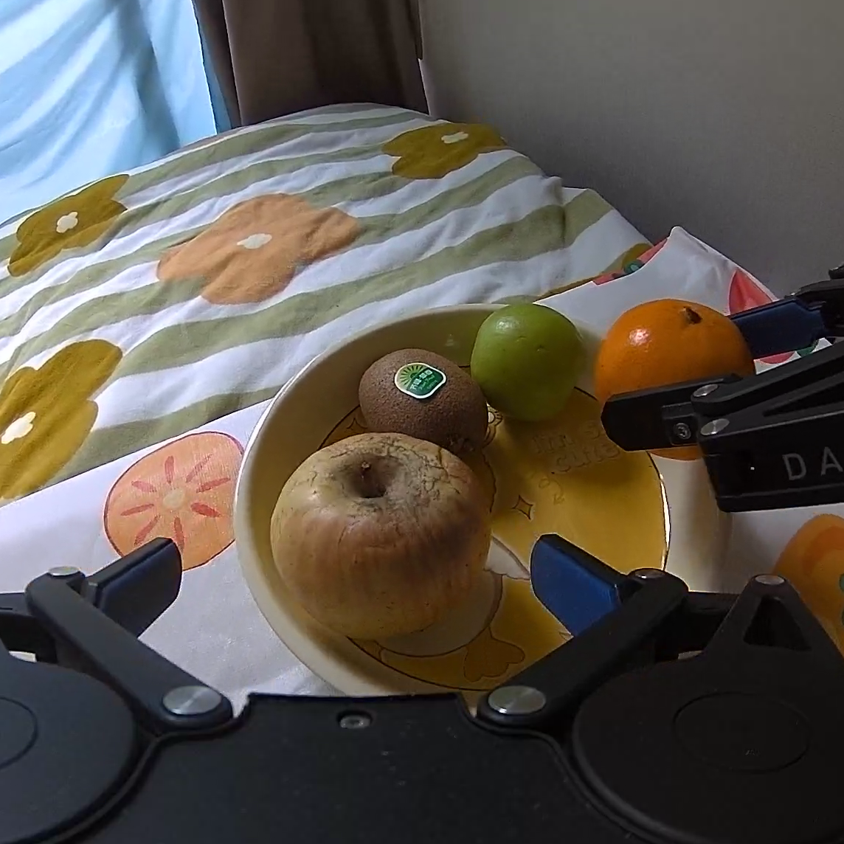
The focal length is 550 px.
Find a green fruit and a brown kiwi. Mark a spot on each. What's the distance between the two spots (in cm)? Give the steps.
Green fruit: at (526, 356), depth ≈ 22.8 cm
Brown kiwi: at (452, 420), depth ≈ 22.2 cm
Offset across the image ≈ 4.4 cm
Depth offset = 22.8 - 22.2 = 0.6 cm
Distance = √(offset across the image² + depth offset²) = √(4.4² + 0.6²) = 4.4 cm
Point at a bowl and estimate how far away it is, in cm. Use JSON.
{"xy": [637, 510], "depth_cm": 21.3}
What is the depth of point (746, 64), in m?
0.483
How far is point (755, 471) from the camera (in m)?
0.089
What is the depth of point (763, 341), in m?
0.158
